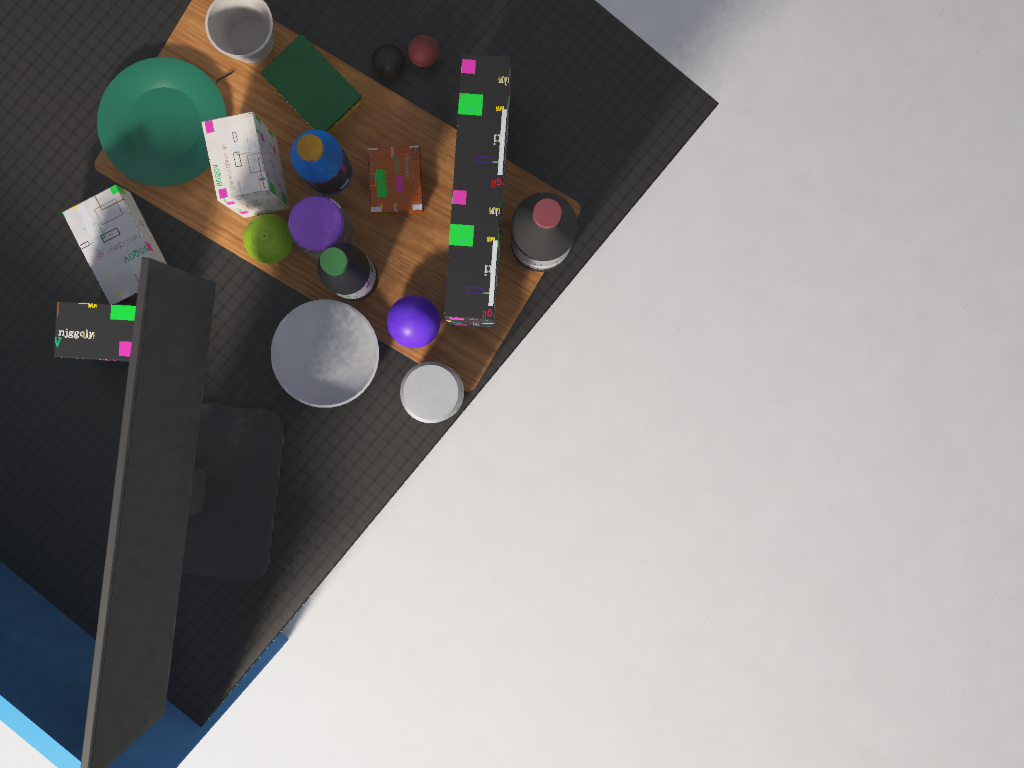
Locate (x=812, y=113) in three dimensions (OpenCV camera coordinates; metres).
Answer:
(0.530, -0.477, 2.519)

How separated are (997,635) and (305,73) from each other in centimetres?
156.6

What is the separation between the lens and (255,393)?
182.1 centimetres

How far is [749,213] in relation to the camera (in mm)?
2517

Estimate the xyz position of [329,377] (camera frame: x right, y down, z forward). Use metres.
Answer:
(-0.232, -0.008, 1.817)

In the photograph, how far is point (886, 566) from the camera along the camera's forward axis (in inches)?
99.00

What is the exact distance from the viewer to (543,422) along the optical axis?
2.513 m

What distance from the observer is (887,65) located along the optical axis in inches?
99.21

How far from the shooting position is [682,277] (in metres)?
2.516

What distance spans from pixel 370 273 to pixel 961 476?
1.287 metres

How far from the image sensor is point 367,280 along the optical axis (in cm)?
170.5

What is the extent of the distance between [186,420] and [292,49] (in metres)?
0.506

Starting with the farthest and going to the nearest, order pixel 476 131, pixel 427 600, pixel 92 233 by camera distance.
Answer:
pixel 427 600
pixel 92 233
pixel 476 131

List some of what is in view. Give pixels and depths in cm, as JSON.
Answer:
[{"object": "box", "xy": [395, 180], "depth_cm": 179.3}]

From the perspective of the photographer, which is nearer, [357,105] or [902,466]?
[357,105]

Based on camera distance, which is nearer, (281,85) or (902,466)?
(281,85)

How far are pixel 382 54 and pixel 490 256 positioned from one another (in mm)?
345

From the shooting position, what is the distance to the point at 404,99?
1823 mm
